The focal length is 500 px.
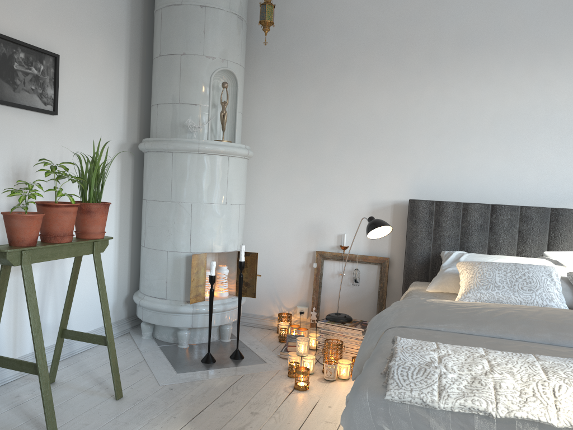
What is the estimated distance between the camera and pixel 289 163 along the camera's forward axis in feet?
12.1

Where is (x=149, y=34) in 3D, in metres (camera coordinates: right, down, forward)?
(-0.98, -1.35, 3.55)

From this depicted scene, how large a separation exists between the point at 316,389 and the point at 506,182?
180 centimetres

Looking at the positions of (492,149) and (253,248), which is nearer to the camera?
(492,149)

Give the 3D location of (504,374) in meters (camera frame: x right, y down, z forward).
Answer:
(0.60, 0.42, 1.37)

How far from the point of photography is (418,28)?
335 centimetres

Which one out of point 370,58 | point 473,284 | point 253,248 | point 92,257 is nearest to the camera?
point 473,284

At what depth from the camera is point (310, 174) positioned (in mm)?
3639

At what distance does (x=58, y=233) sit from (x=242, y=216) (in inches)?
55.5

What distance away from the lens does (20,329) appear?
266 cm

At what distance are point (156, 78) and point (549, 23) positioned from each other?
8.25ft

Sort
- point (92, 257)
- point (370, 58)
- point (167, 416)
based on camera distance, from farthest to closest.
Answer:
point (370, 58) > point (92, 257) > point (167, 416)

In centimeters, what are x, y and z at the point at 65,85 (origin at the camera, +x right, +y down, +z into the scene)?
(-126, -79, 283)

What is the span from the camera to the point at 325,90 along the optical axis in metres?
3.57

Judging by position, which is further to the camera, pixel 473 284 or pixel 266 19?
pixel 266 19

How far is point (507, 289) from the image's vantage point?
2.46 metres

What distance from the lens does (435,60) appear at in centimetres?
333

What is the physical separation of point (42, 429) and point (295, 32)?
2.94 metres

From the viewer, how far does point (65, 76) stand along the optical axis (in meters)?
2.82

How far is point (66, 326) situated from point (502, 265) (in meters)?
2.28

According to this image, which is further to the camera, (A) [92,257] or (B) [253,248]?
(B) [253,248]

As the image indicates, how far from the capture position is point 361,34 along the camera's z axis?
3.47m

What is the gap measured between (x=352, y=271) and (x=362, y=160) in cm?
80
